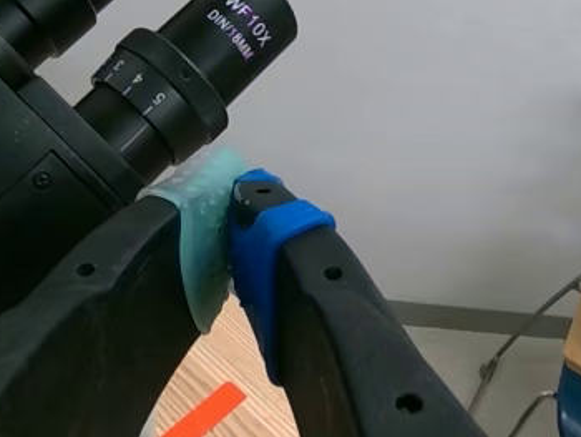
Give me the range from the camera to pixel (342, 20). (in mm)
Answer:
1026 mm
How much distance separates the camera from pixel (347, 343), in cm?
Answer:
7.6 cm
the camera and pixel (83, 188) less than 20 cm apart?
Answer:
yes
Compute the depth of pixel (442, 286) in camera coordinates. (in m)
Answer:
1.475 m
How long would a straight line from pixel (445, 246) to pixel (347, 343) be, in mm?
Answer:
1363 mm
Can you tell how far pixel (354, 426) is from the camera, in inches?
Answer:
2.6 in
